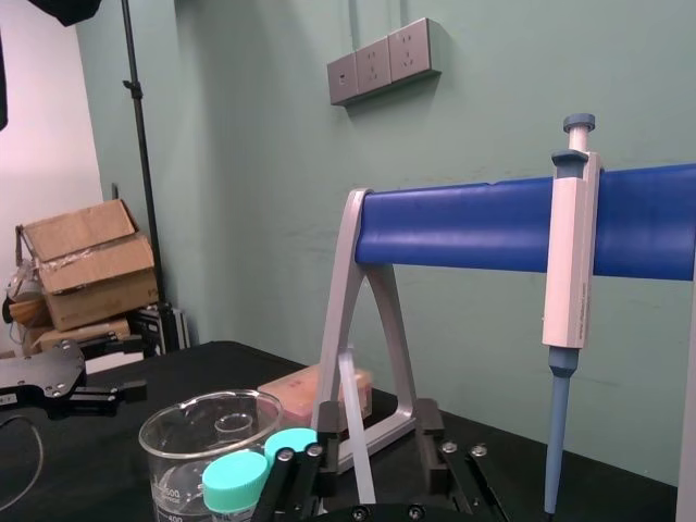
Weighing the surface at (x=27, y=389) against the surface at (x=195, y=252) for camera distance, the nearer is the surface at (x=27, y=389).
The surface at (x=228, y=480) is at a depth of 8 inches.
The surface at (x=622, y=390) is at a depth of 24 inches.
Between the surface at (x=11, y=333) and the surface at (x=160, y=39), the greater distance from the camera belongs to the surface at (x=11, y=333).
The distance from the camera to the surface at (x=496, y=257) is 12 inches.
